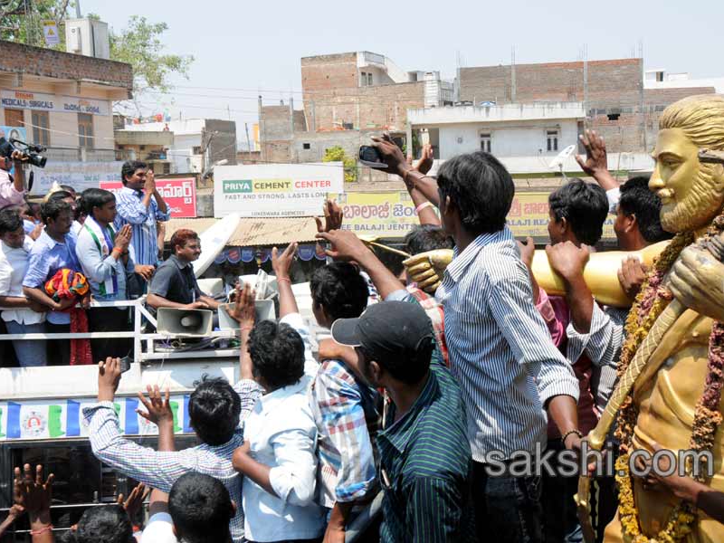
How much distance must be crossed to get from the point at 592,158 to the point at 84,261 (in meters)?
3.62

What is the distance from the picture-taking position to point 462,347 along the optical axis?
261 centimetres

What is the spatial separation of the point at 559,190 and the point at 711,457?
1421mm

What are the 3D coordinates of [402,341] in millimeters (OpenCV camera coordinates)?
(113, 196, 2265)

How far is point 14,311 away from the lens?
576cm

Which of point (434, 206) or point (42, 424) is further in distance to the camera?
point (42, 424)

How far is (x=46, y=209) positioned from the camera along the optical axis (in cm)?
570

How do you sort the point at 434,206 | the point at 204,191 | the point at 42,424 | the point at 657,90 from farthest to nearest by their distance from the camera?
the point at 657,90 → the point at 204,191 → the point at 42,424 → the point at 434,206

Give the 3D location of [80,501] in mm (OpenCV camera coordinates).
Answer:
(-1886, 1546, 5409)

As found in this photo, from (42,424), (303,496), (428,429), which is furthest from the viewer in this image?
(42,424)

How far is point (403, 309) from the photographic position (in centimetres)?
233

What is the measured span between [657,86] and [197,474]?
49.8 meters

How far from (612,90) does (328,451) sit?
153 ft

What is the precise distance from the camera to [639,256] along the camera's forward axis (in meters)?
2.81

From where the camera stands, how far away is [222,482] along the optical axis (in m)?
3.51

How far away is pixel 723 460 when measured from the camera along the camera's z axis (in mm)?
2134

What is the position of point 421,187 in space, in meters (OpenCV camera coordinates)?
(0.28, -0.39, 3.79)

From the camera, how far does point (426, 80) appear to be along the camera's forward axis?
149 feet

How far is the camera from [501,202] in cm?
257

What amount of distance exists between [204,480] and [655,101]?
151 ft

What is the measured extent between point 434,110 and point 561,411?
116ft

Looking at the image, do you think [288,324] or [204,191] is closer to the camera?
[288,324]

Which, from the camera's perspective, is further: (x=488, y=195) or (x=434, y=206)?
(x=434, y=206)
